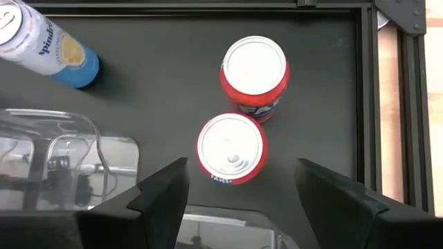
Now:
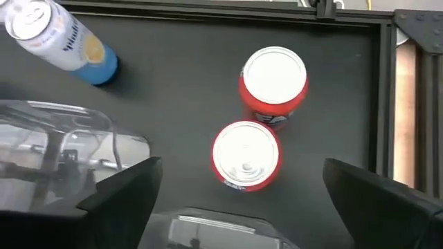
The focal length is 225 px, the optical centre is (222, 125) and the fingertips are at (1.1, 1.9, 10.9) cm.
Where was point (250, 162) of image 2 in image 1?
[235, 154]
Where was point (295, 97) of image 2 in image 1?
[276, 86]
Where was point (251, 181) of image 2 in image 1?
[238, 174]
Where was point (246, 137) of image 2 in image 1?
[229, 131]
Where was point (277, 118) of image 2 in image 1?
[262, 109]
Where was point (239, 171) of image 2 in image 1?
[225, 164]
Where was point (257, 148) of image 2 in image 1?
[241, 140]
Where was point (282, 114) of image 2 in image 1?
[265, 104]
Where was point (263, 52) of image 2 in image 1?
[242, 43]
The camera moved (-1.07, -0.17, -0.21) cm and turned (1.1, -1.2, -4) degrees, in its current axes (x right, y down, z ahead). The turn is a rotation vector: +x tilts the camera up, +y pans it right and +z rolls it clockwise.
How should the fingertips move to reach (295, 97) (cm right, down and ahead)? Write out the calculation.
In image 1: (276, 86)
Lens distortion: small
Corrected for the turn = (276, 86) rotated by (-1.1, 1.2, 4) degrees = (283, 94)
Parallax in x = 283 − 295 = -12 px
Pixels from centre = 283 − 222 = 61 px
Depth = (focal length × move right − pixels from centre × move ahead) ÷ parallax = (225 × (-1.07) − 61 × (-0.21)) ÷ (-12) = (-240.75 − (-12.81)) ÷ (-12) = -227.94 ÷ (-12) = 19.0 cm
Right of the camera = (x − centre x) × depth ÷ focal length = (295 − 222) × 19.0 ÷ 225 = 6.2 cm
Down from the camera = (y − centre y) × depth ÷ focal length = (97 − 125) × 19.0 ÷ 225 = -2.4 cm
Offset = (right, down, depth) − fingertips = (6.2, -2.4, 19.0) − (1.1, 1.9, 10.9) = (5.1, -4.3, 8.1) cm
If I closed now, would that point be between the fingertips? no
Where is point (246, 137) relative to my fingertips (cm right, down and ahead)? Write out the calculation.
In image 1: (229, 131)
Lens distortion: small
Corrected for the turn = (229, 131) rotated by (-1.1, 1.2, 4) degrees = (233, 136)
Parallax in x = 233 − 246 = -13 px
Pixels from centre = 233 − 222 = 11 px
Depth = (focal length × move right − pixels from centre × move ahead) ÷ parallax = (225 × (-1.07) − 11 × (-0.21)) ÷ (-13) = (-240.75 − (-2.31)) ÷ (-13) = -238.44 ÷ (-13) = 18.3 cm
Right of the camera = (x − centre x) × depth ÷ focal length = (246 − 222) × 18.3 ÷ 225 = 2.0 cm
Down from the camera = (y − centre y) × depth ÷ focal length = (137 − 125) × 18.3 ÷ 225 = 1.0 cm
Offset = (right, down, depth) − fingertips = (2.0, 1.0, 18.3) − (1.1, 1.9, 10.9) = (0.9, -0.9, 7.4) cm
If I closed now, would that point be between the fingertips? no
